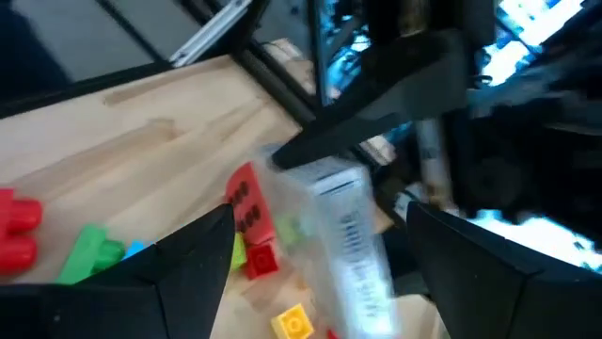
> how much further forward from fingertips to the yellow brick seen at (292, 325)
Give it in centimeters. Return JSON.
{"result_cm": 14.2}
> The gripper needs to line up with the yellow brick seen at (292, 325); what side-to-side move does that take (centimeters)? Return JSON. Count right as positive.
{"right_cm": -1.9}
